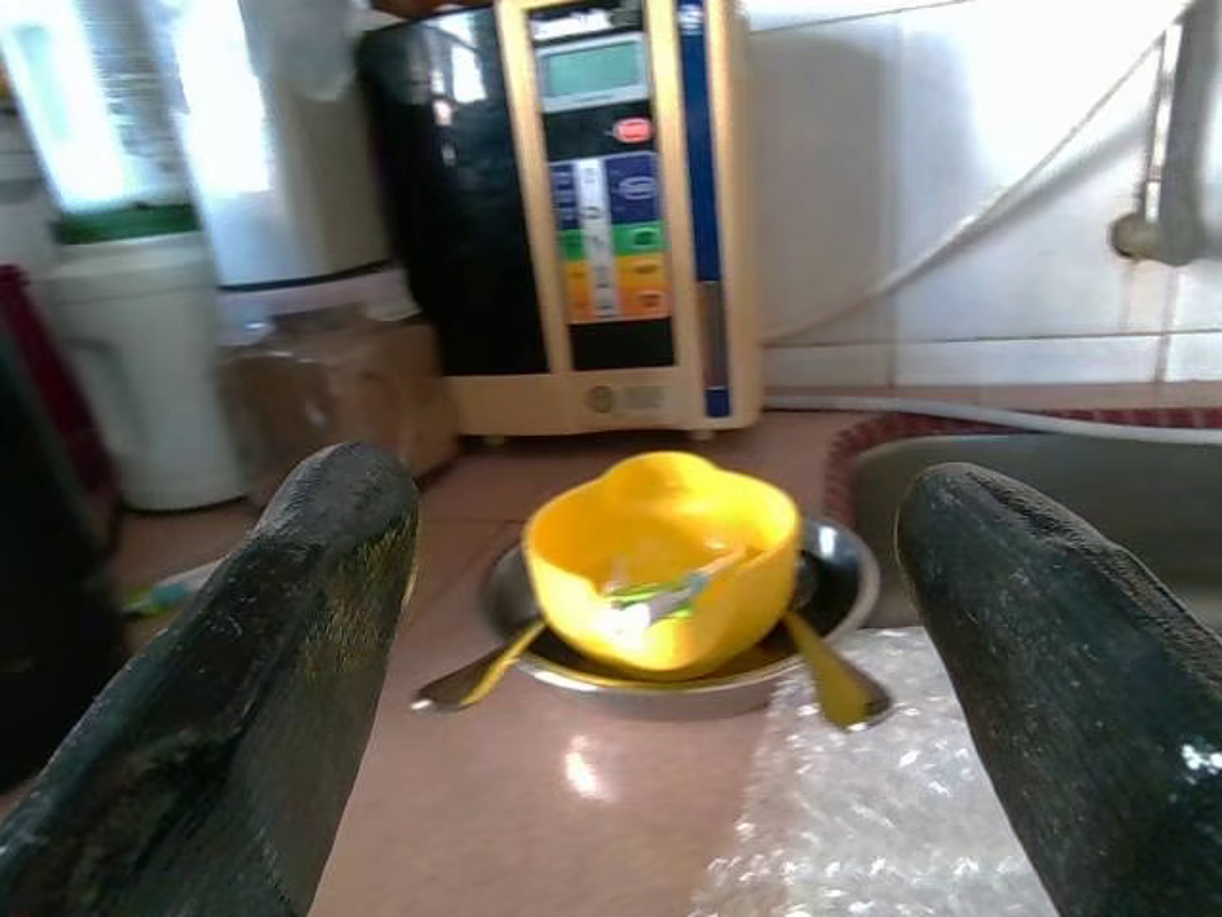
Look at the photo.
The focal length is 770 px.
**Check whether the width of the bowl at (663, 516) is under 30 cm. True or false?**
true

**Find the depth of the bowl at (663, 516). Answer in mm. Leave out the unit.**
362

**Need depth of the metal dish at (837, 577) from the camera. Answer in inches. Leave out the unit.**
12.7

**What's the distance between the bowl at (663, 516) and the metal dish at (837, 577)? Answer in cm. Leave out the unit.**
8.4

